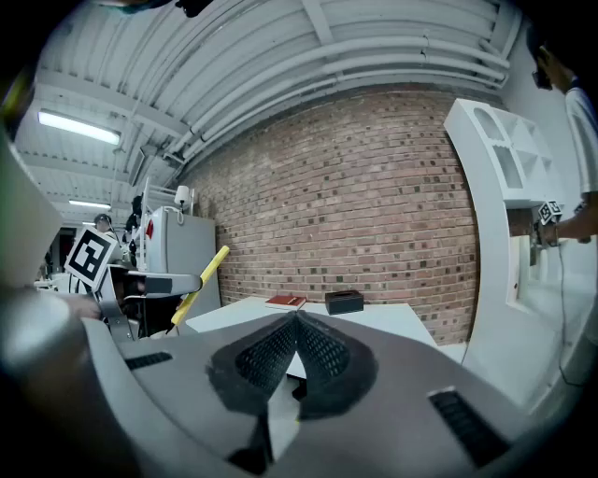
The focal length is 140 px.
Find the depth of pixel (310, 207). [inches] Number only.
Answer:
38.6
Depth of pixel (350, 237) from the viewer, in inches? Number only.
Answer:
34.2
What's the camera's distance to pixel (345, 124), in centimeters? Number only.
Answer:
89.3
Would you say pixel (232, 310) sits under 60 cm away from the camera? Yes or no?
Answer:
No.
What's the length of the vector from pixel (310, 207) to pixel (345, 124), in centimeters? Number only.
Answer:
73.4
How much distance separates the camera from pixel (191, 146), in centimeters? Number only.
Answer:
129.6
